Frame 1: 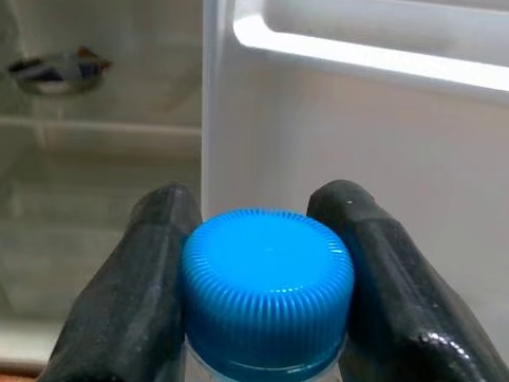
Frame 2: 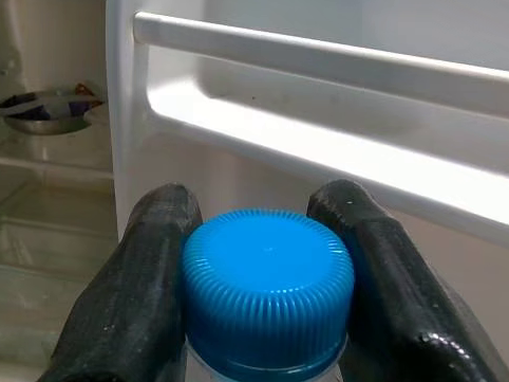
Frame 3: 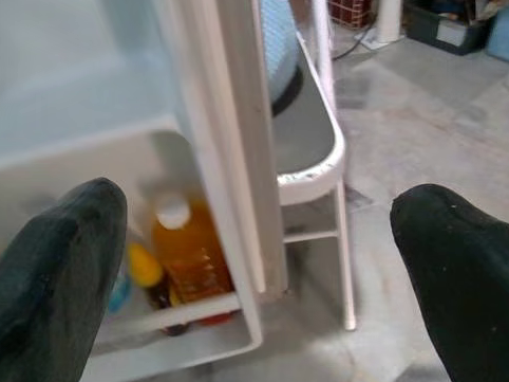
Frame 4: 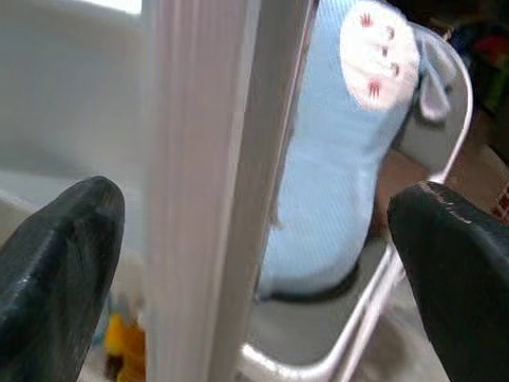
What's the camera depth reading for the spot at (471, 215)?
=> It's about 0.082 metres away.
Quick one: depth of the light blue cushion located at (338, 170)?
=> It's about 0.610 metres away.
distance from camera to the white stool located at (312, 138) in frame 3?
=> Maybe 0.528 metres.
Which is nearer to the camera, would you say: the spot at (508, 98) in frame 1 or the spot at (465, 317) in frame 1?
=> It looks like the spot at (465, 317) in frame 1 is nearer.
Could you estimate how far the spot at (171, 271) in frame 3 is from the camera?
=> Close to 0.425 metres.
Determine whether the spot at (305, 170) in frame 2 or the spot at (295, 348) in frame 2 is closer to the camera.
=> The spot at (295, 348) in frame 2 sits closer.
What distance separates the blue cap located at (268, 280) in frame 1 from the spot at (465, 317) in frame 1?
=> approx 0.028 metres
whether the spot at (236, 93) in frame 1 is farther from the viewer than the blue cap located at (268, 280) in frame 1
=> Yes.
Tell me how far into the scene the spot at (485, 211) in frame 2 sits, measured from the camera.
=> Its depth is about 0.147 metres.
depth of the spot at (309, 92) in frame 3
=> Estimated at 0.581 metres.
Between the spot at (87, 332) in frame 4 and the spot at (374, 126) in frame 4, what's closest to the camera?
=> It's the spot at (87, 332) in frame 4.
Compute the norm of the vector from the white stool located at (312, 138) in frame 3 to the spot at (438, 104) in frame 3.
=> Best guess: 0.731 metres.
